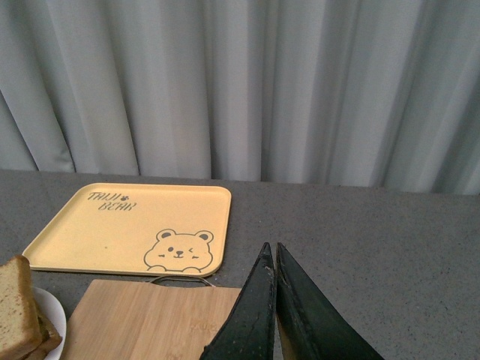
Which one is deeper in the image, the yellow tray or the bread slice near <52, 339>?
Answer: the yellow tray
